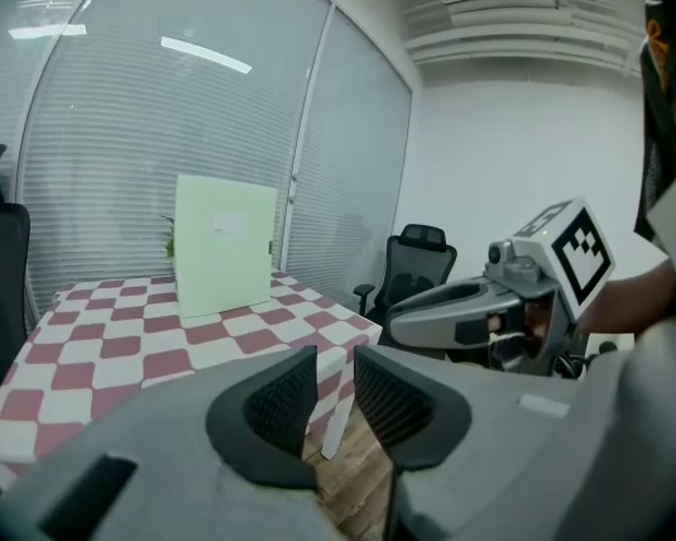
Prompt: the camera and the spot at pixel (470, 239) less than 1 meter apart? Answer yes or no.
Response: no

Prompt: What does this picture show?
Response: A gripper's open jaws are in front of a table with a checkered cloth and an upright pale green object, with a second, hand-held gripper, a black office chair and blind-covered glass panels around it.

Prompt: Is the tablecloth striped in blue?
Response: No, the tablecloth has a checkered pattern in dull red and white.

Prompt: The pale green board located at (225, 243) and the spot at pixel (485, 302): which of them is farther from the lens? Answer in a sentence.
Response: The pale green board located at (225, 243) is the farther one.

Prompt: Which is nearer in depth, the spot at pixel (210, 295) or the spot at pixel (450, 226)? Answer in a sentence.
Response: It looks like the spot at pixel (210, 295) is nearer.

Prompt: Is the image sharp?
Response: No, it's somewhat soft, with the nearest parts at the bottom edge looking blurry.

